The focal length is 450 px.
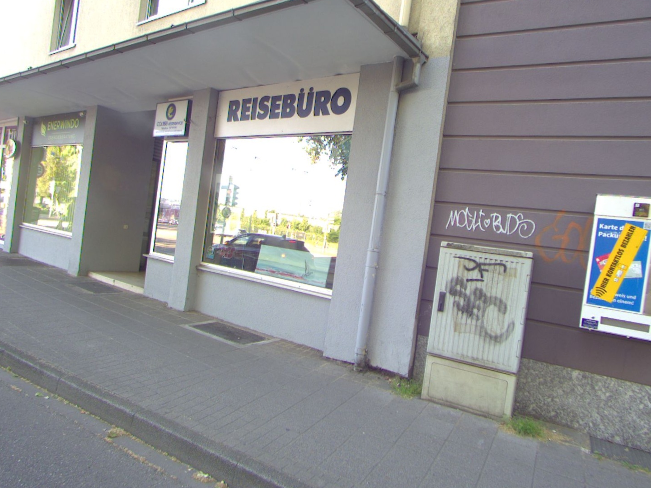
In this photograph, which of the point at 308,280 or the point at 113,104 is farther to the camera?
the point at 113,104

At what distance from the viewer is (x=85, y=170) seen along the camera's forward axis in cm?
859

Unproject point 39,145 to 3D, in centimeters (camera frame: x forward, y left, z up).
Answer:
(1037, 658, 220)

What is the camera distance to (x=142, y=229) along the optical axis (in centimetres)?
946

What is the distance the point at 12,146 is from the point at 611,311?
1230 cm

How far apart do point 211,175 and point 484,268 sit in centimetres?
428

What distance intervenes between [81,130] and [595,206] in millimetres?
9286

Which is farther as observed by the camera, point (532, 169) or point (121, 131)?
point (121, 131)

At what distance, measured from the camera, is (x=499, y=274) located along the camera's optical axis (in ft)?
12.2

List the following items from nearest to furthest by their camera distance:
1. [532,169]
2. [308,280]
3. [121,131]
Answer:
[532,169] < [308,280] < [121,131]

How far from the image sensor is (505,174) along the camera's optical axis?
160 inches

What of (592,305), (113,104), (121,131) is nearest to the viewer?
(592,305)

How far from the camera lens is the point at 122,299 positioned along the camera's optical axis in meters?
6.97

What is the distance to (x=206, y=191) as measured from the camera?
657 centimetres

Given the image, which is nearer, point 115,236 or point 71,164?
point 115,236

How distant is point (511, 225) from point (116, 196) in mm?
7702

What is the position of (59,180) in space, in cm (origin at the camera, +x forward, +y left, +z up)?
(1099, 650, 149)

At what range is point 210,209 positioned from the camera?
663 cm

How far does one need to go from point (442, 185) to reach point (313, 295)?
1.95 m

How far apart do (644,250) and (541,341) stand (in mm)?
1063

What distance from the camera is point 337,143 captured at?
21.1 feet

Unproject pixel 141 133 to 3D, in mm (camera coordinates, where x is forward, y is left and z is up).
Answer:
(9210, 3773, 2174)

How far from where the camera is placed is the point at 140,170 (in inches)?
365
